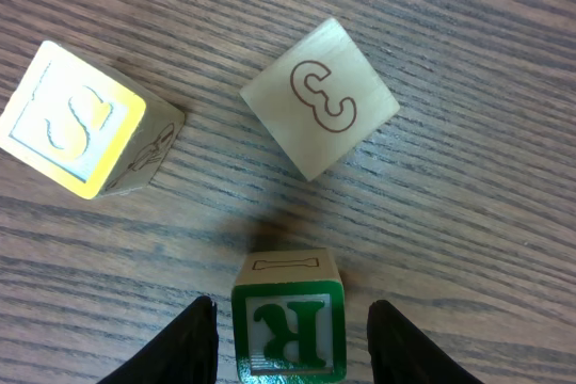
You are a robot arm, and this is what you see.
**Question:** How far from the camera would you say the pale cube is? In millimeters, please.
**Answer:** Maybe 86 mm.

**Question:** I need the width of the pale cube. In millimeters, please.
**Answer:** I'd estimate 30 mm.

